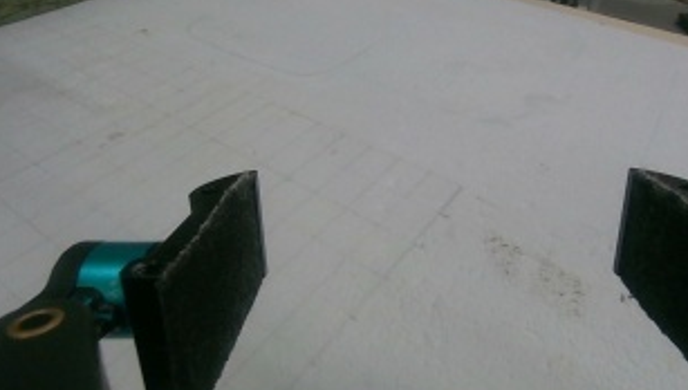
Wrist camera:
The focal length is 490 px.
The camera sees point (352, 39) at a depth of 38 centimetres.
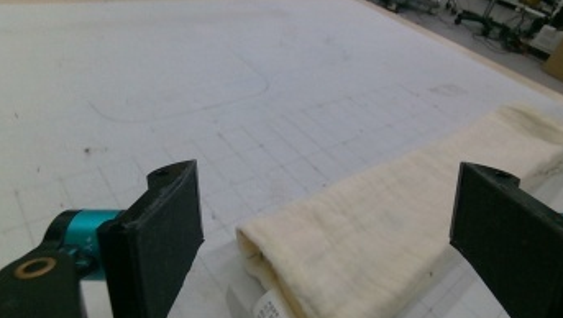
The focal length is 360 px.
The camera sees point (363, 210) at a depth of 19 centimetres.
